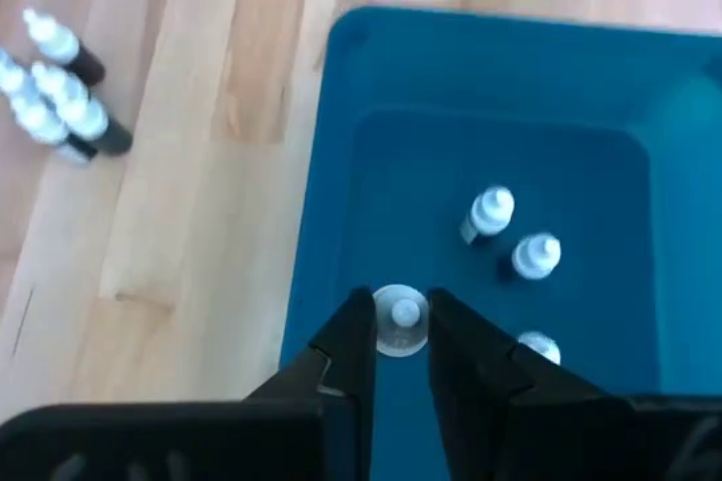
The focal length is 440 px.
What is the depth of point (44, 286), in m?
0.23
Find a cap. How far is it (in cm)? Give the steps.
Pixel: (400, 301)
Edge pixels: (401, 285), (401, 356)
Size in pixels = 356 - 285 = 71 px
Real size: about 1.9 cm
Depth = focal length * real size / size in pixels = 440 * 1.9 / 71 = 11.8 cm
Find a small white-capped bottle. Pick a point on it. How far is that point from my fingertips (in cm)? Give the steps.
Where the fingertips would meet: pixel (408, 314), depth: about 10.9 cm
Small white-capped bottle: pixel (492, 209), depth: about 18.9 cm
Forward = object depth - fingertip depth = 18.9 - 10.9 = 8.0 cm
Right of the fingertips: about 4.4 cm
Down from the fingertips: about -3.2 cm
Distance = sqrt(forward^2 + right^2 + down^2) = sqrt(8.0^2 + 4.4^2 + (-3.2)^2) = 9.7 cm
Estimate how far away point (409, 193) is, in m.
0.23
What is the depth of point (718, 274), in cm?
18.7
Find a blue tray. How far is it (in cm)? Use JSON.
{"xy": [607, 119], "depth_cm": 23.8}
